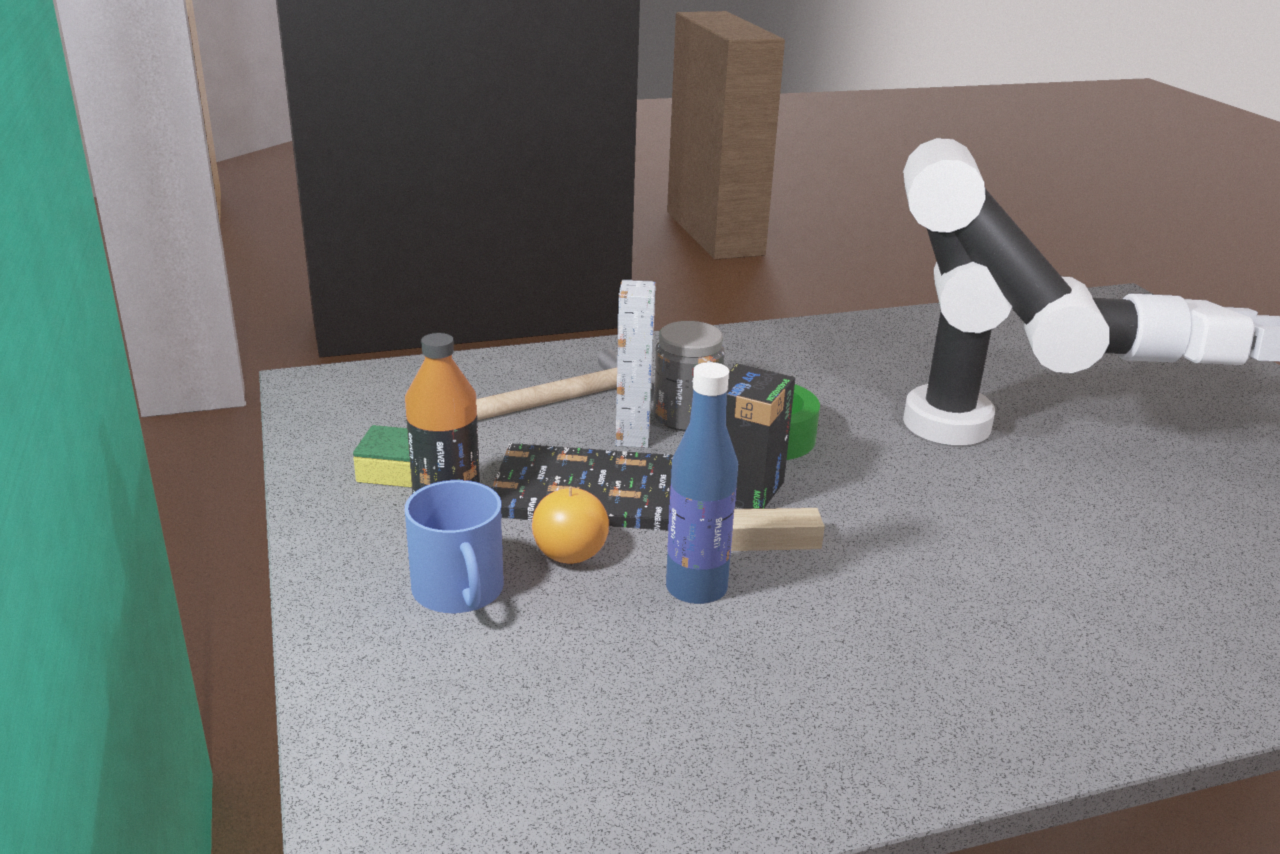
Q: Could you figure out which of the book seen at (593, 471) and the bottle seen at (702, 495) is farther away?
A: the book
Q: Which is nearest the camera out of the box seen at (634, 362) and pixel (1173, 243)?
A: the box seen at (634, 362)
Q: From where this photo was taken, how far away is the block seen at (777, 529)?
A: approximately 1.15 m
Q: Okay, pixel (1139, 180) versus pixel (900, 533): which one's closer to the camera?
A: pixel (900, 533)
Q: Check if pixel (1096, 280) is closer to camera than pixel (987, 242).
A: nope
